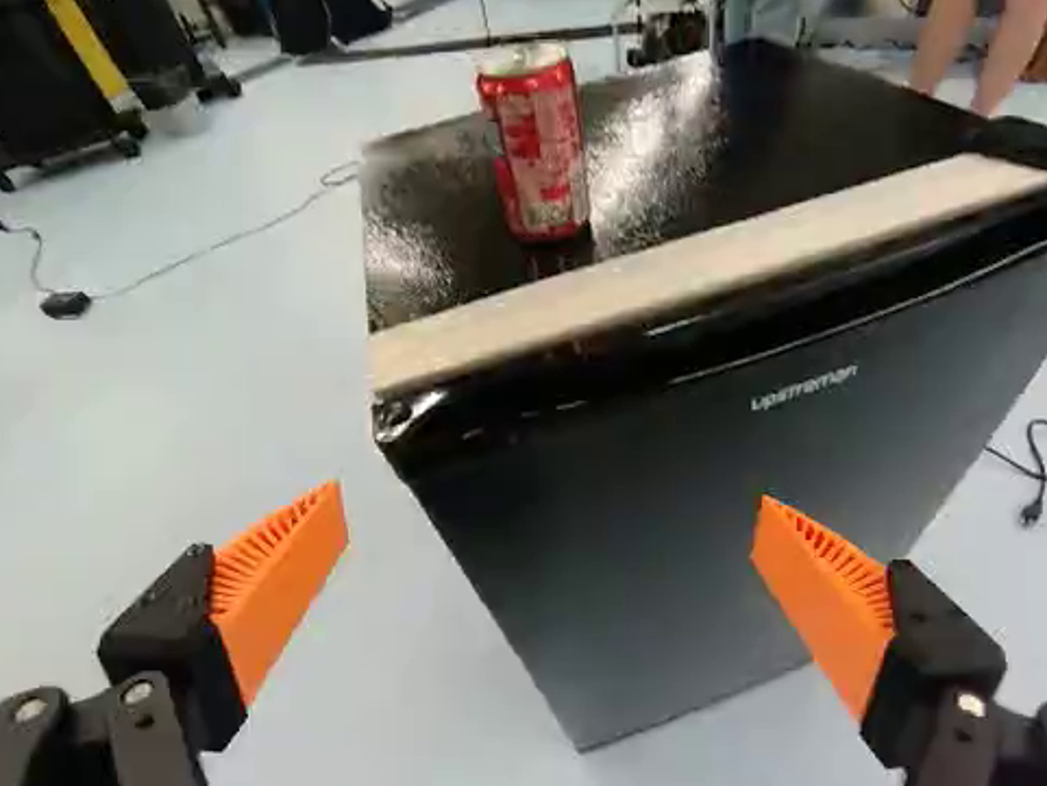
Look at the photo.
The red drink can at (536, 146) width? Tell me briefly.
The real-world width of the red drink can at (536, 146) is close to 5.2 centimeters.
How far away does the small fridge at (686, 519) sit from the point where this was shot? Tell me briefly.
The small fridge at (686, 519) lies at roughly 37.9 centimeters from the camera.
